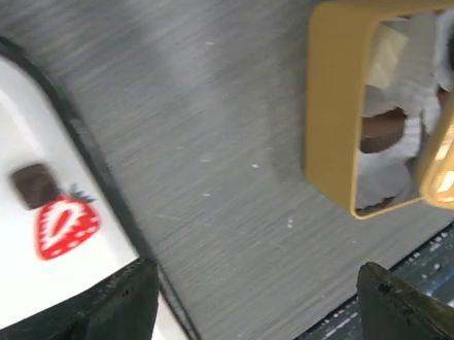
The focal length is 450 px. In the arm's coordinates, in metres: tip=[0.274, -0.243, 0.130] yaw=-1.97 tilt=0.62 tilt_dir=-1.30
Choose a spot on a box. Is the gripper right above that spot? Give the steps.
Box: pixel (352, 63)
Going straight down, the gripper lands at: (154, 153)
Error right in the image ≈ 0.092 m
Error up in the image ≈ 0.045 m
Image right, in the arm's axes = (cos(yaw), sin(yaw)) = (cos(-1.97), sin(-1.97)) = (-0.389, -0.921)
Image up, in the arm's axes = (-sin(yaw), cos(yaw)) = (0.921, -0.389)
Move = error right × image right + error up × image up = 0.092 × (-0.389, -0.921) + 0.045 × (0.921, -0.389) = (0.006, -0.102) m
Goal = tip + move = (0.274, -0.243) + (0.006, -0.102) = (0.280, -0.345) m
Distance to move = √(0.006² + (-0.102)²) = 0.102 m
Lined up (within 0.02 m)? 0.102 ≥ 0.02, so no
